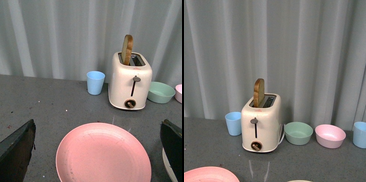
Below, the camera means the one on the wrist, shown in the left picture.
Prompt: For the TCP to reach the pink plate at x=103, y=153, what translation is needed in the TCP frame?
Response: right: 0.046m, then down: 0.280m, then forward: 0.197m

